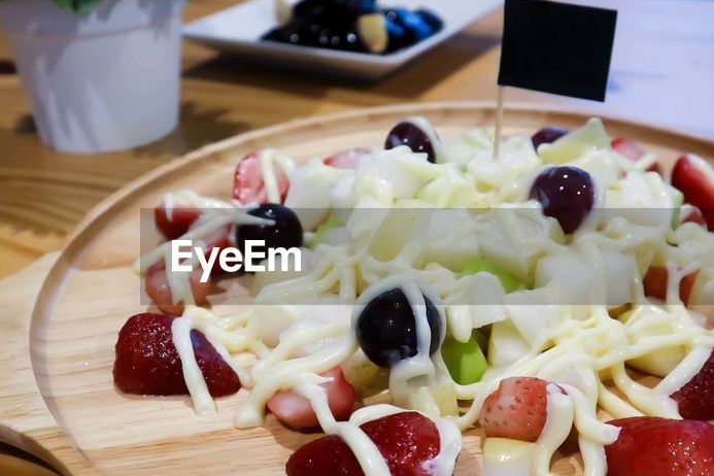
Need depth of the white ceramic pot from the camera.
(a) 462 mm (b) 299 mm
(a)
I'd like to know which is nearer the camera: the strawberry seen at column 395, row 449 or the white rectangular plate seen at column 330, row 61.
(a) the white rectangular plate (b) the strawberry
(b)
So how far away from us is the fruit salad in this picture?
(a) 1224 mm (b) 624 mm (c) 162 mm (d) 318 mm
(d)
